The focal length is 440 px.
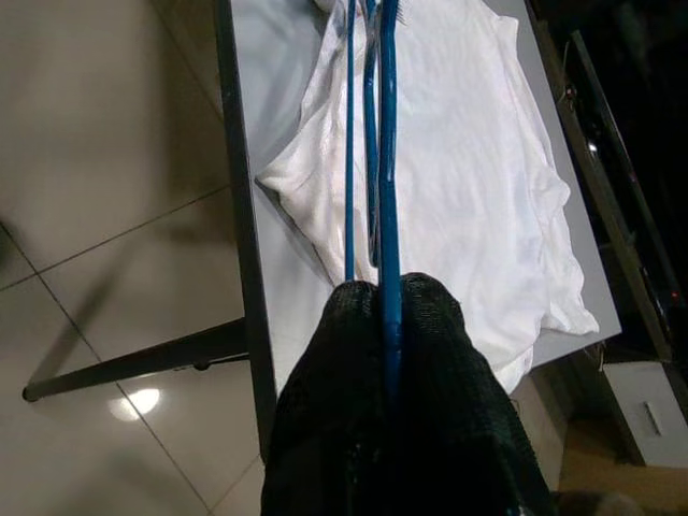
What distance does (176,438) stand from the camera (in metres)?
0.858

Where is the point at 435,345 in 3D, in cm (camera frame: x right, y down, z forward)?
(1.4, 1.5, 6.8)

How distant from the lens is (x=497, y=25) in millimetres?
633

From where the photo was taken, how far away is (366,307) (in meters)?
0.078

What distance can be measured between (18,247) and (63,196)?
12.5 centimetres

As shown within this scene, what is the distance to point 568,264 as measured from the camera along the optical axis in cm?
55.8

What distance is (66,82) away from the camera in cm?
88.6

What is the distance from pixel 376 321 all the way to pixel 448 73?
16.98 inches

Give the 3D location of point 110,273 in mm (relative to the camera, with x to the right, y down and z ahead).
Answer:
(-457, 41, 852)

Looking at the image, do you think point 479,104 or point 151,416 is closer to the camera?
point 479,104

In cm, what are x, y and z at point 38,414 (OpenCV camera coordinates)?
(-51.0, 27.1, 72.7)

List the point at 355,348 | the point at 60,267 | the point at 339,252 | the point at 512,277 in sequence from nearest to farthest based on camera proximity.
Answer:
the point at 355,348, the point at 339,252, the point at 512,277, the point at 60,267

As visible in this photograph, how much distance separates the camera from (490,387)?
6.4cm

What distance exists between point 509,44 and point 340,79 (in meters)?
0.493

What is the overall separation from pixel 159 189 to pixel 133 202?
0.068 m

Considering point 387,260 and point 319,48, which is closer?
point 387,260

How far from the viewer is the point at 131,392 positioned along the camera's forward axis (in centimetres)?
82.4

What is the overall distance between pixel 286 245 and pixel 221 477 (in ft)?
2.768

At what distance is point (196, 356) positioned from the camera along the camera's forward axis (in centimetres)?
35.4

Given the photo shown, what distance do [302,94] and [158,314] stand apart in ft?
2.478

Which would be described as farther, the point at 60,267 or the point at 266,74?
the point at 60,267

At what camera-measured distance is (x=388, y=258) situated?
3.22 inches

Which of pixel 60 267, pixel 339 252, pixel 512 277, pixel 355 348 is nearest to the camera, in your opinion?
pixel 355 348
